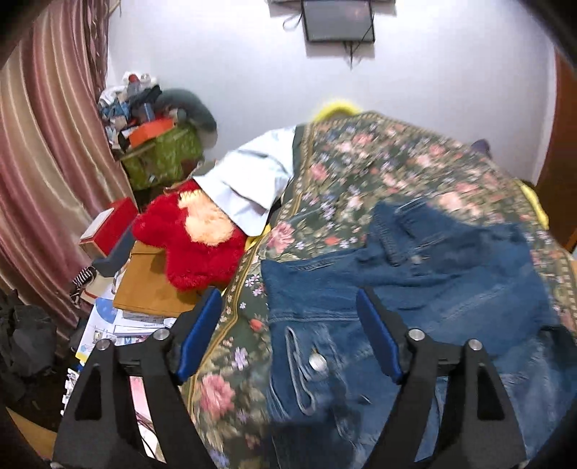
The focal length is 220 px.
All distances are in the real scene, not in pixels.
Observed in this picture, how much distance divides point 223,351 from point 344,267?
210 mm

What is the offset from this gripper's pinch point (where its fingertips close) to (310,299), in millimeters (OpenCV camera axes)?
(28, 50, 140)

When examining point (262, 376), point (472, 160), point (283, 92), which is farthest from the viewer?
point (283, 92)

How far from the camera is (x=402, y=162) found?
0.56m

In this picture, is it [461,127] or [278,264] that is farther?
[461,127]

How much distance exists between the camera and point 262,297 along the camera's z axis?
0.30m

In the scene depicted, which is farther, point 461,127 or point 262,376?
point 461,127

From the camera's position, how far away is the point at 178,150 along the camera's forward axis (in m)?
1.22

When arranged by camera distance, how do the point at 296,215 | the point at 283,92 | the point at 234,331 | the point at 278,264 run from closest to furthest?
the point at 234,331, the point at 278,264, the point at 296,215, the point at 283,92

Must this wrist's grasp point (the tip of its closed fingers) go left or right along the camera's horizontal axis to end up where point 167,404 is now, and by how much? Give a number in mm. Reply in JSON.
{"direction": "left", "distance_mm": 34}

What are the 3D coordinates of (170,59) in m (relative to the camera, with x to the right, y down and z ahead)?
(-0.836, -1.223, 1.035)

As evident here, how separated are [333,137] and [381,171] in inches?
7.89

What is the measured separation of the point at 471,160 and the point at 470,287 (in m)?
0.48

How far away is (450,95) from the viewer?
997 mm

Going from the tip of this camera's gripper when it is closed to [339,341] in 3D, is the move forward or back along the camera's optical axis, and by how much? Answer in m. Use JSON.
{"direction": "forward", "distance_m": 0.101}

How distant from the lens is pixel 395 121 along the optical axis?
0.64 m

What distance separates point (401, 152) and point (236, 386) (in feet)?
2.24

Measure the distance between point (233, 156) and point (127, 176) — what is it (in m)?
1.10

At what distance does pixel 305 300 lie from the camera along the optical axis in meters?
0.27

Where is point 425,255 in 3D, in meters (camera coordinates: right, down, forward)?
(0.221, 0.038, 0.308)

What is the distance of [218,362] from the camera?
0.734ft

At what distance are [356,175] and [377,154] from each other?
0.12 m

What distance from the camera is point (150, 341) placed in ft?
0.21

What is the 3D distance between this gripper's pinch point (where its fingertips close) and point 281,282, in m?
0.16

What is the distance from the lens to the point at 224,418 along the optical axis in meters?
0.18

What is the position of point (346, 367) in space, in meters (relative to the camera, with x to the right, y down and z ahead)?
(0.066, 0.156, 0.216)

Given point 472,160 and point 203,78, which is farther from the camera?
point 203,78
